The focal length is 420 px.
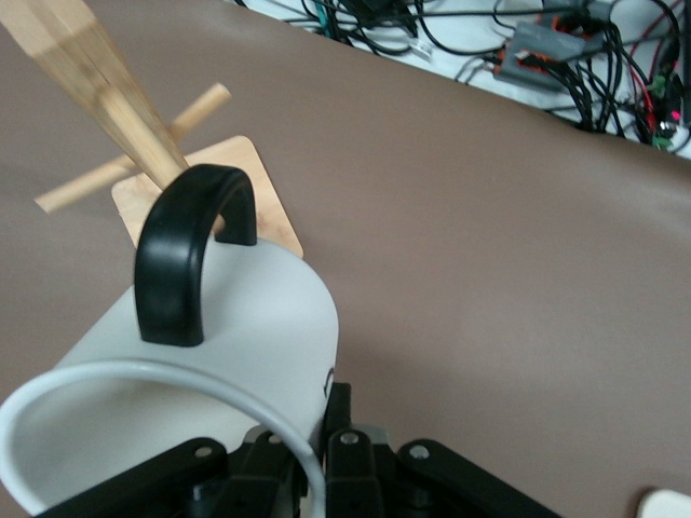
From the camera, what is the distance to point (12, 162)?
0.443 metres

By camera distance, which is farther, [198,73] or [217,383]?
[198,73]

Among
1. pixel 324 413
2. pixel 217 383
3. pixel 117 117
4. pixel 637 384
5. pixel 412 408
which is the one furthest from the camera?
pixel 637 384

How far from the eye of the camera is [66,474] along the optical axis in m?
0.134

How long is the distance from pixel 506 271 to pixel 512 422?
182mm

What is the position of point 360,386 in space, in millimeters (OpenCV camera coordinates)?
(13, 140, 474)

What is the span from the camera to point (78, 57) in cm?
14.2

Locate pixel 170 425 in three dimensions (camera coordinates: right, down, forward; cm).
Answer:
(-7.3, 6.6, 17.0)

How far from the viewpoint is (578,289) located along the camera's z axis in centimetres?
53.2

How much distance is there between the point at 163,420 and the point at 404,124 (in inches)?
17.56

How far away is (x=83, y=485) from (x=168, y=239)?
0.322 feet

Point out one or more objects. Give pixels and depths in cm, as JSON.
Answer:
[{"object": "black handle", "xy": [194, 247], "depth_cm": 10.3}]

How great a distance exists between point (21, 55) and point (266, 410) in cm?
55.6

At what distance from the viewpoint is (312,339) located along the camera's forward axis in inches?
5.44

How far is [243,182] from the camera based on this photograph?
0.131 metres

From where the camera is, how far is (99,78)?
0.514ft

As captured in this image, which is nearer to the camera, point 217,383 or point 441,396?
point 217,383

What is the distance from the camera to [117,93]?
0.166 m
